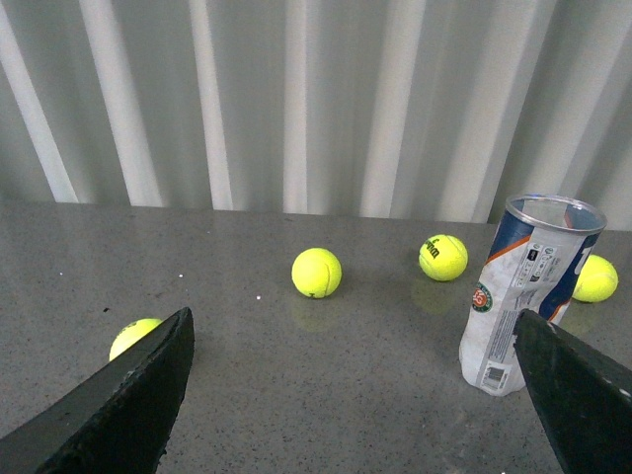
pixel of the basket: Can't see any basket.
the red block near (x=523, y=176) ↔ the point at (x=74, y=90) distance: Not found.
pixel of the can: (x=523, y=295)
